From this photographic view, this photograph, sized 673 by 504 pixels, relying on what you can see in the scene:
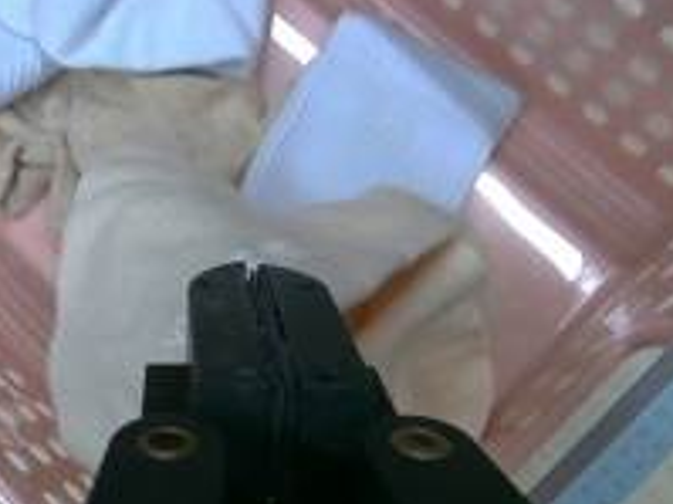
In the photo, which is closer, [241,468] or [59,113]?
[241,468]

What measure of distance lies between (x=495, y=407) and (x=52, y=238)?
0.17 m

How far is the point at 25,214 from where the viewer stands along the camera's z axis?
258mm

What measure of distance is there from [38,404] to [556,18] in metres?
0.20

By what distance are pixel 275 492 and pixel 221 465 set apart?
0.02 meters

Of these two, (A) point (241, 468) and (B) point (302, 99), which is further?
(B) point (302, 99)

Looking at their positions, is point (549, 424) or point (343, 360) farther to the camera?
point (549, 424)

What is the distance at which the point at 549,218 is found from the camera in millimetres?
271

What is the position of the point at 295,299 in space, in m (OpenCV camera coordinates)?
(-0.006, 0.007, 0.104)

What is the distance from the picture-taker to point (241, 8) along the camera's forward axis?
0.26m

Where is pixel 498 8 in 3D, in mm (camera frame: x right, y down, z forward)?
(49, -76, 248)

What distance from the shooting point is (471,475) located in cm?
7.0

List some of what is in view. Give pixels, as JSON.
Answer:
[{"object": "beige fabric sock", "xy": [150, 262]}]

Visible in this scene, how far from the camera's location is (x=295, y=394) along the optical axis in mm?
80

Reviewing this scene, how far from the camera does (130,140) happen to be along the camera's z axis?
247 mm

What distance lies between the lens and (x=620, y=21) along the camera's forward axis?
21.8 cm

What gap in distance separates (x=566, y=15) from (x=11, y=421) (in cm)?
19.9

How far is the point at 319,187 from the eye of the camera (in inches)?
9.93
